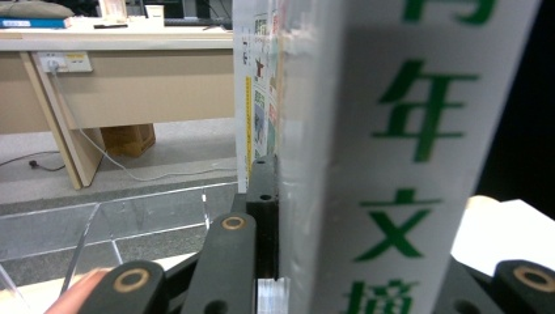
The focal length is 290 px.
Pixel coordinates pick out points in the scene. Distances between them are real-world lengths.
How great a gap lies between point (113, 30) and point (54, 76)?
1.000 ft

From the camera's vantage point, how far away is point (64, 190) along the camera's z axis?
1430mm

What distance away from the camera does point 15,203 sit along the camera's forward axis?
133.7cm

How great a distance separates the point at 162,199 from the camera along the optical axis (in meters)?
0.230

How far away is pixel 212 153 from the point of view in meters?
1.824

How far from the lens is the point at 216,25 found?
4.724 ft

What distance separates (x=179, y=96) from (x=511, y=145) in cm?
139.4

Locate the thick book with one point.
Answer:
(394, 162)

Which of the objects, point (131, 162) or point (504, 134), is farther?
point (131, 162)

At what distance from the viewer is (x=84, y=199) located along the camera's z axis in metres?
1.380

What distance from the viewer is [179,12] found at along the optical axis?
1677 millimetres

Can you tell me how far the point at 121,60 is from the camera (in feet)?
3.949

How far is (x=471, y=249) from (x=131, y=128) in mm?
1721

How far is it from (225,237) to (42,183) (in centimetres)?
185.5

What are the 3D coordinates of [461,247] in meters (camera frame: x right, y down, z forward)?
(0.231, 0.113, 0.352)

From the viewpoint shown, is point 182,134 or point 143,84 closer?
point 143,84

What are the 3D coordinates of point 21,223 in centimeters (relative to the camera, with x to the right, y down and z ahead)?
(-18.2, 4.7, 20.1)

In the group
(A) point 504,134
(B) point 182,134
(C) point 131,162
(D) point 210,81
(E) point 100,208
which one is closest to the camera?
(E) point 100,208
